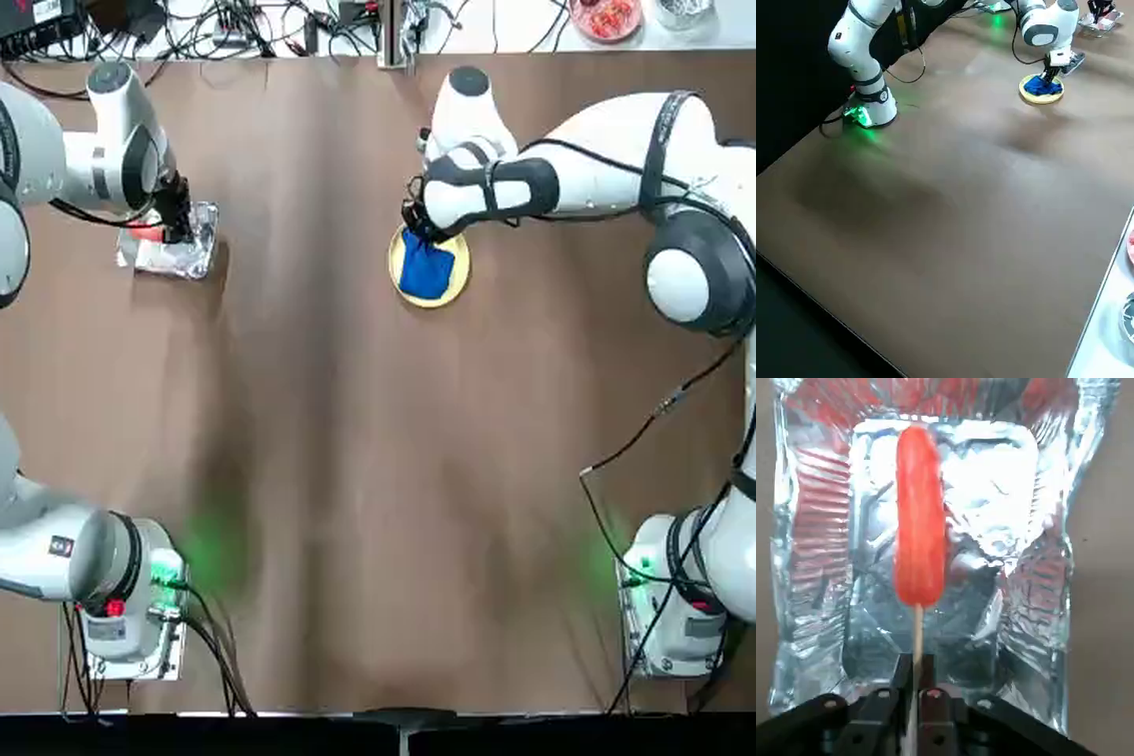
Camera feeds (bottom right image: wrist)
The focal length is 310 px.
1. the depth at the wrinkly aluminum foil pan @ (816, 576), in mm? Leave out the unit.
162
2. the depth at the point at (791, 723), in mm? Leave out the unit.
90
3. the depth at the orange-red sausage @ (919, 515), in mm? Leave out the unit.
156
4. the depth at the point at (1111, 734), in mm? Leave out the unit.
210
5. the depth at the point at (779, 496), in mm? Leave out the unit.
140
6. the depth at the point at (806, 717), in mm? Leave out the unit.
93
